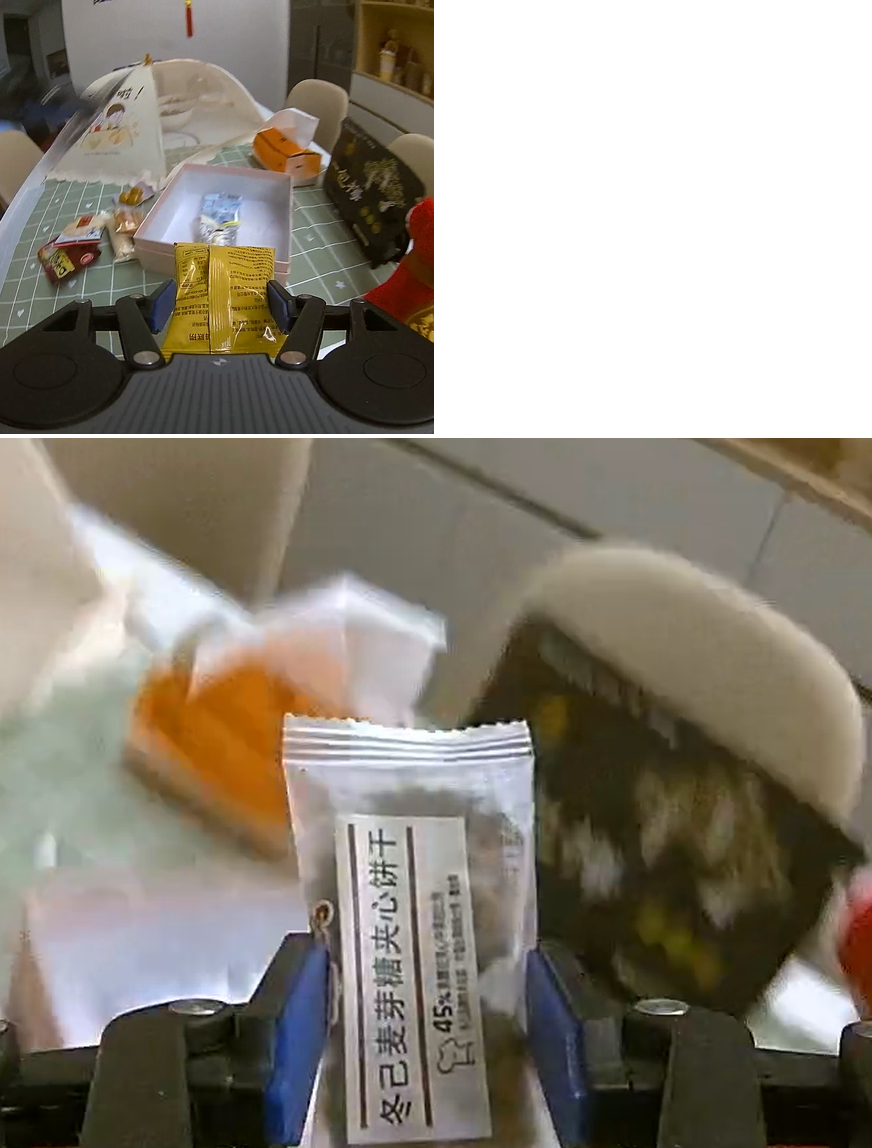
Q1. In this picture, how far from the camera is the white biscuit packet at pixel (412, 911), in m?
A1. 0.153

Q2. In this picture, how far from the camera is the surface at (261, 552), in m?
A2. 1.131

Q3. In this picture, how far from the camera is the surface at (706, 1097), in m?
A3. 0.085

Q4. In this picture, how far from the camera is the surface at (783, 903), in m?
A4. 0.494

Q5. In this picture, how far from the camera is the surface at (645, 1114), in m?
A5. 0.101

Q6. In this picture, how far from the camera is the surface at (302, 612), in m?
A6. 0.526

